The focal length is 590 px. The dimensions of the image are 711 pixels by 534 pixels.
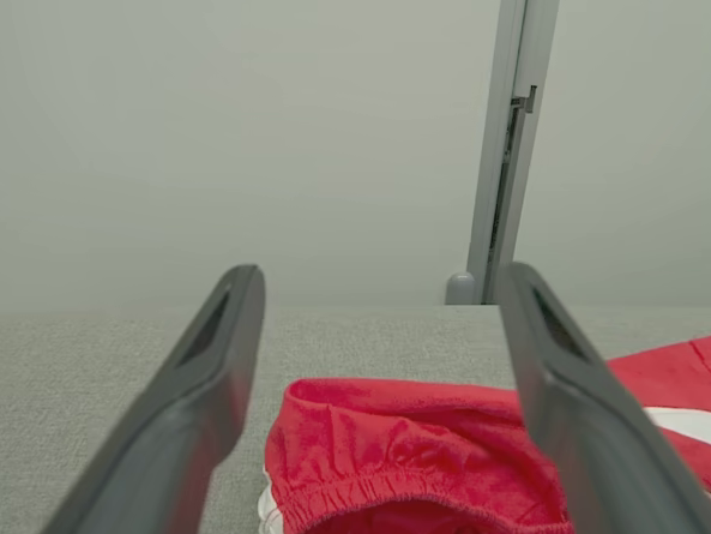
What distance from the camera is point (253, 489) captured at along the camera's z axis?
28.8 cm

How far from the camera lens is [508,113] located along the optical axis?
28.98 inches

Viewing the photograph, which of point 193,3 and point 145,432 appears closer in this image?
point 145,432

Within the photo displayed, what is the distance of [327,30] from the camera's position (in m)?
0.681

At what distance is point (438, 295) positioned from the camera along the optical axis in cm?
83.1

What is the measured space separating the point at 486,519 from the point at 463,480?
0.021 metres

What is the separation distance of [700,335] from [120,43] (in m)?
0.668

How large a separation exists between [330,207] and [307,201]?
31 mm

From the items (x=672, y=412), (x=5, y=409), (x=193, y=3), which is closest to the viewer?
(x=672, y=412)

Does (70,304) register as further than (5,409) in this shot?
Yes

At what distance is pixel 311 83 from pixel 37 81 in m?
0.316

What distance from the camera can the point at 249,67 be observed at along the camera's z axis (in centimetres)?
69.6

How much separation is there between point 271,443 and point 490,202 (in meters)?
0.594

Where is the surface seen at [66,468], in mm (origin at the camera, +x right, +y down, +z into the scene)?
(-142, 99, 303)

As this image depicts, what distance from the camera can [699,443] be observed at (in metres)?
0.246

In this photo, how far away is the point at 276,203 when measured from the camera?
0.768 meters

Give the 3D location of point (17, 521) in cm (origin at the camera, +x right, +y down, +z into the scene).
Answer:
(-15.0, 11.3, 27.3)

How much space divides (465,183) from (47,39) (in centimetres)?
52.8

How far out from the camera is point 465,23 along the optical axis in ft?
2.245

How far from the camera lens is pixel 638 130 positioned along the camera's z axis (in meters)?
0.747

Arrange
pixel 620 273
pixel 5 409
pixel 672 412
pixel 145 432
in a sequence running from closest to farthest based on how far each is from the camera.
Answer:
pixel 145 432 → pixel 672 412 → pixel 5 409 → pixel 620 273

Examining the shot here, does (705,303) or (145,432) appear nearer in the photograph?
(145,432)

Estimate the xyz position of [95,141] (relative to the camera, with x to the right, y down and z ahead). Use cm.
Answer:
(-31.4, -15.4, 72.3)
